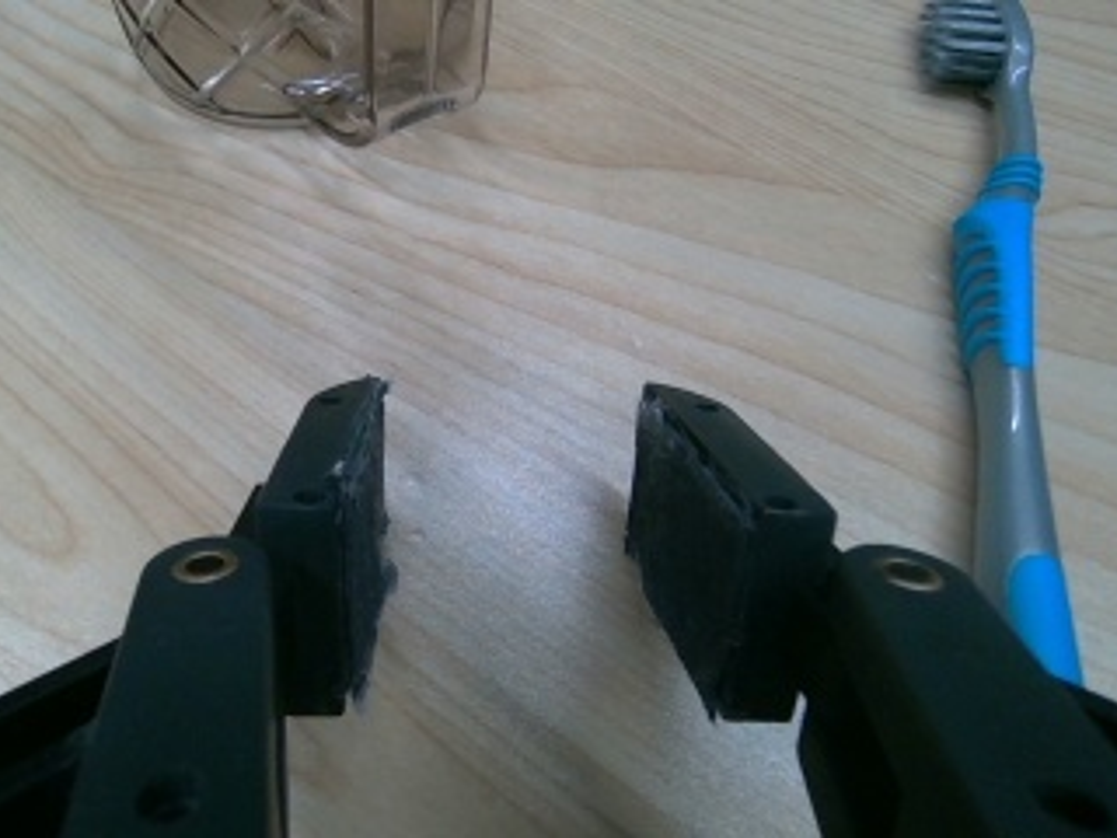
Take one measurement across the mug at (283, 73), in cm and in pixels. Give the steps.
Physical size: about 6.9 cm
Endpoints: (148, 73), (483, 73)
Size in pixels = 483 - 148 = 335 px
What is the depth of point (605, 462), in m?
0.116
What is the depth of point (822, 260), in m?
0.136
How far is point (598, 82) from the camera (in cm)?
16.2
